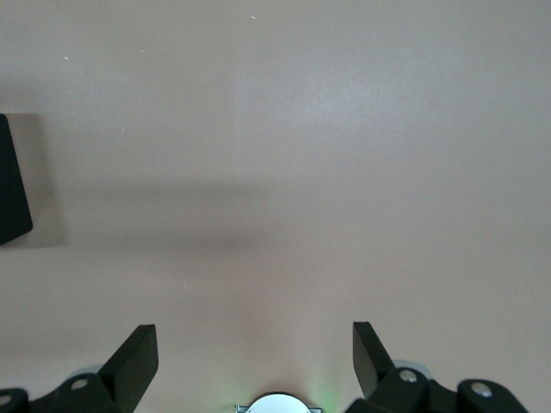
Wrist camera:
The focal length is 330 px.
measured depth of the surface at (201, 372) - 713 mm
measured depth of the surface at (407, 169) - 607 mm
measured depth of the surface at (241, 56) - 572 mm
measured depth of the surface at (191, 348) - 700 mm
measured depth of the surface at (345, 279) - 657 mm
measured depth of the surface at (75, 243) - 656 mm
